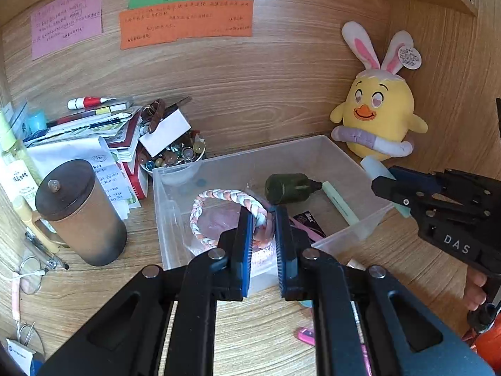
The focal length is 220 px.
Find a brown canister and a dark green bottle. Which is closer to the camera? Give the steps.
Brown canister: at (100, 234), depth ≈ 17.9 cm
Dark green bottle: at (283, 188), depth ≈ 27.5 cm
Compare the depths: 17.9 < 27.5
Answer: brown canister
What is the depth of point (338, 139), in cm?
40.2
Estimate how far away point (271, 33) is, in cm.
31.6
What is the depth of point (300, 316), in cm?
18.3
